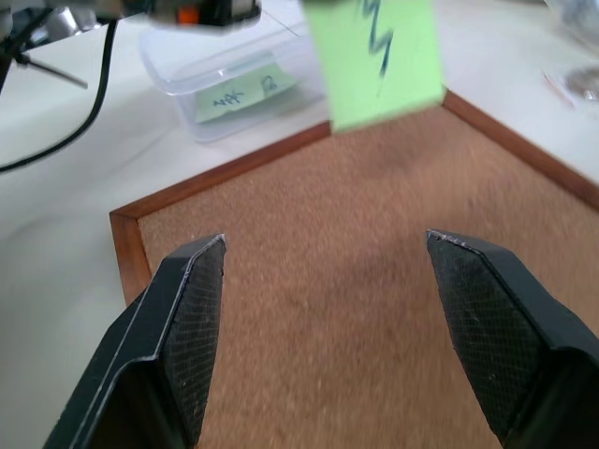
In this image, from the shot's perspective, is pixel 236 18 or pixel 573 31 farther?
pixel 573 31

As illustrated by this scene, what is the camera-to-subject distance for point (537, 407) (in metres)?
0.061

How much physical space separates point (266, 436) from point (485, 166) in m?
0.222

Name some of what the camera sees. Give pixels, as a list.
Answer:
- clear box (226, 79)

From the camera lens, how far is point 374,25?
0.161m

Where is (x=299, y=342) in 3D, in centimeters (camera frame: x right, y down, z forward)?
(0.2, 6.2, 19.4)

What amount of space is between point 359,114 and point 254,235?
0.353 feet

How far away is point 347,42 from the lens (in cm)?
16.5

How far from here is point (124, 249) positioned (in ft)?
0.806

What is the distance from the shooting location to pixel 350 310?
0.662 ft

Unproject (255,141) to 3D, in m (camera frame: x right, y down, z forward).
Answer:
(-0.034, -0.071, 0.321)

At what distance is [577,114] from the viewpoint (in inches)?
11.52

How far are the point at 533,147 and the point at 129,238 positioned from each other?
0.289 m

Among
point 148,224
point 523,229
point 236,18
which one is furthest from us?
point 148,224

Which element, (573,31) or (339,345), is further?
(573,31)

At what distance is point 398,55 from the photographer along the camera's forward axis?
16.4 centimetres

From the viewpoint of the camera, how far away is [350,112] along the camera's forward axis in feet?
0.567
